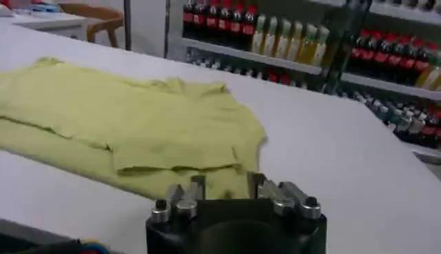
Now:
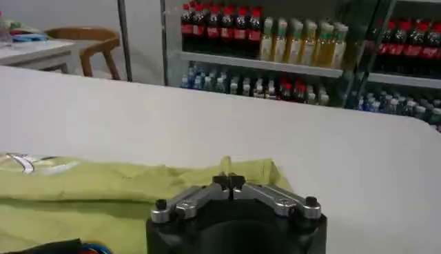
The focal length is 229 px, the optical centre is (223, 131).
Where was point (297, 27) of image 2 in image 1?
[286, 26]
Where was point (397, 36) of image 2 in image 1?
[369, 44]
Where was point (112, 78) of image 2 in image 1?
hidden
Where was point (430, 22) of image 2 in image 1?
[398, 35]
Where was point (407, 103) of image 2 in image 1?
[374, 102]
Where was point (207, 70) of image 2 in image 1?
[202, 57]
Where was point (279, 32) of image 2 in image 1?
[270, 29]
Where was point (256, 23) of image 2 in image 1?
[250, 18]
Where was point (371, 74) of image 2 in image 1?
[344, 73]
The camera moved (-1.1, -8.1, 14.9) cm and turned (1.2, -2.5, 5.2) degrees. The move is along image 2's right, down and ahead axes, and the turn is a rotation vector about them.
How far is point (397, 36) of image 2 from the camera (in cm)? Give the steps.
Match in image 1: (369, 44)
Lens distortion: small
Without the rotation = (369, 44) rotated by (-1.2, 2.5, -5.2) degrees = (374, 34)
Parallax in x = 374 - 397 = -23 px
Pixels from centre = 374 - 223 = 151 px
Depth = (focal length * move right - pixels from centre * move ahead) / parallax = (229 * (-1.1) - 151 * 14.9) / (-23) = (-251.9 - 2249.9) / (-23) = -2501.8 / (-23) = 108.8 cm
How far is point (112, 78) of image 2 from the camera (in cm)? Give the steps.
Match in image 1: hidden, so can't triangulate
Depth: about 154.5 cm
